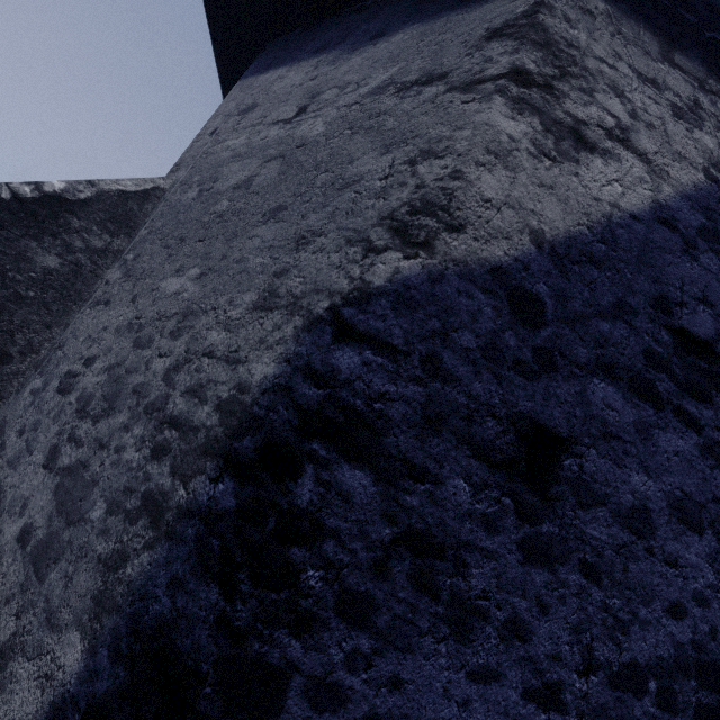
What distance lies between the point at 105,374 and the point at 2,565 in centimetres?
115

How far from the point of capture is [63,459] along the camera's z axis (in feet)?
7.13

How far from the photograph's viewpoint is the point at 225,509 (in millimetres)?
1484

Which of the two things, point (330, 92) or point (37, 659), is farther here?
point (330, 92)

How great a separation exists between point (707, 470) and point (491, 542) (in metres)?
1.19

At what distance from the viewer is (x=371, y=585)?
1.35m

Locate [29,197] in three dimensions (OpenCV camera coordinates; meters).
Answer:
(-2.76, -1.36, 3.01)

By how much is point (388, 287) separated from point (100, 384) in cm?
205

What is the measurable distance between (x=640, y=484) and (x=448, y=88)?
237 cm

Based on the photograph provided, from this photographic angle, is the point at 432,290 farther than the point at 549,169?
No

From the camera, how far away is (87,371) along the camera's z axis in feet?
8.33

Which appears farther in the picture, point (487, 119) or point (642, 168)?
point (642, 168)

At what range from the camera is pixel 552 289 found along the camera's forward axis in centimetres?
175

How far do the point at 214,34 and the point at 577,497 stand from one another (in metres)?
5.84

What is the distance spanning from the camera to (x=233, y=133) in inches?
133

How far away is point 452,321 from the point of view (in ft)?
5.31

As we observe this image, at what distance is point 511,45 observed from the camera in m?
2.06

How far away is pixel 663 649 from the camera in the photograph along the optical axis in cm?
153

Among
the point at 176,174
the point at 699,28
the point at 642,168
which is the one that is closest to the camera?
the point at 642,168

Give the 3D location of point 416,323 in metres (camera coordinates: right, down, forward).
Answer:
(0.25, -0.16, 1.58)

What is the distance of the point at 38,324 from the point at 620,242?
4.23 m

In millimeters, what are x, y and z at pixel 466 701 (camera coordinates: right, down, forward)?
(396, 1273, 1342)

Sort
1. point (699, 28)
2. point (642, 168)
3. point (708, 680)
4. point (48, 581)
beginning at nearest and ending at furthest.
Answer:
point (708, 680)
point (48, 581)
point (642, 168)
point (699, 28)
